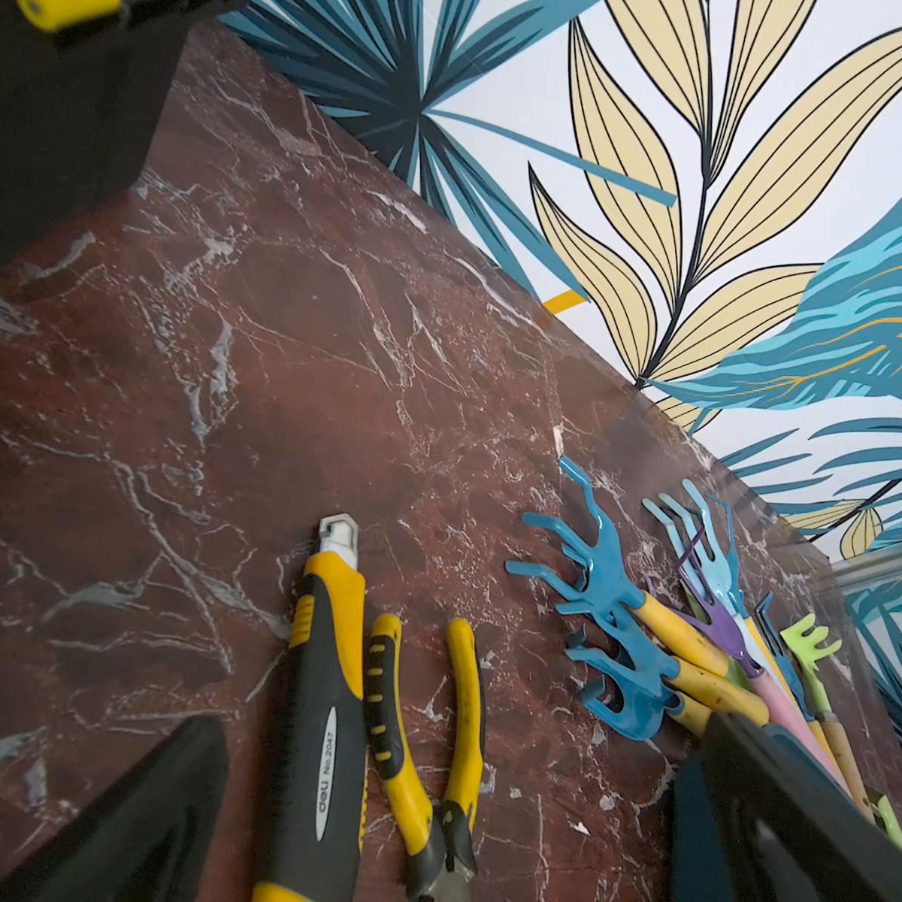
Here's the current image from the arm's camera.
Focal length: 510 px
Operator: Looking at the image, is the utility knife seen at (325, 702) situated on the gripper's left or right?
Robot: left
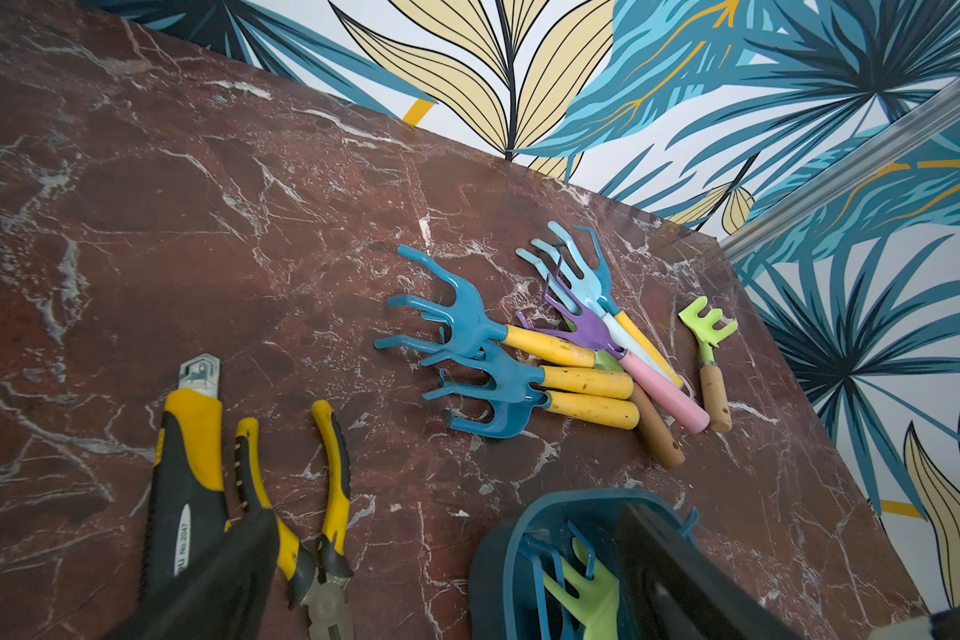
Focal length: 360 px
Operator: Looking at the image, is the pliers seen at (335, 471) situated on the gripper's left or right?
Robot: left
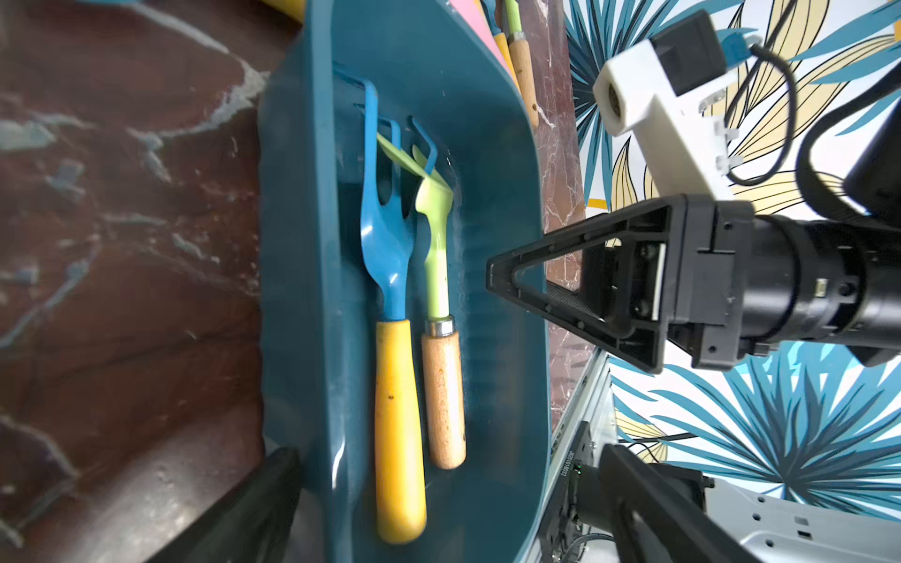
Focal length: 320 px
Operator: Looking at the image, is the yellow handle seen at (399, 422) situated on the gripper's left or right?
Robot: left
